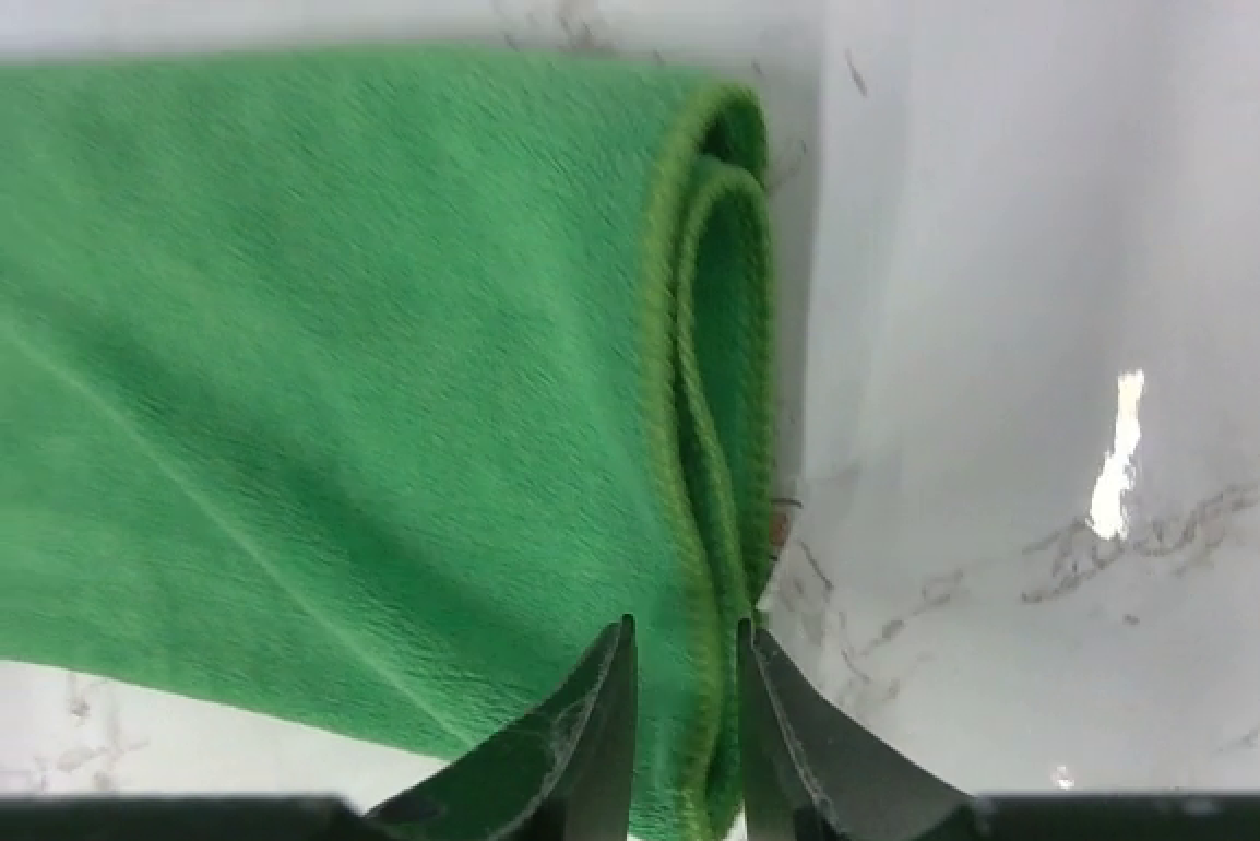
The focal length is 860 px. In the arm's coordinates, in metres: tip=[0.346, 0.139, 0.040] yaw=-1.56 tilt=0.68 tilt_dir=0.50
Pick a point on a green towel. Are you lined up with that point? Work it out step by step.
Green towel: at (385, 339)
Spot straight below the gripper: (690, 639)
Offset right in the image: about -0.063 m
Offset up in the image: about 0.051 m
Image right, in the arm's axes = (cos(yaw), sin(yaw)) = (cos(-1.56), sin(-1.56)) = (0.011, -1.000)
Image up, in the arm's axes = (-sin(yaw), cos(yaw)) = (1.000, 0.011)
Move = offset right * image right + offset up * image up = -0.063 * (0.011, -1.000) + 0.051 * (1.000, 0.011) = (0.050, 0.064) m
New position = tip + move = (0.346, 0.139) + (0.050, 0.064) = (0.396, 0.203) m
Distance to move = sqrt(0.050^2 + 0.064^2) = 0.081 m
Lined up (within 0.02 m)? 0.081 >= 0.02, so no
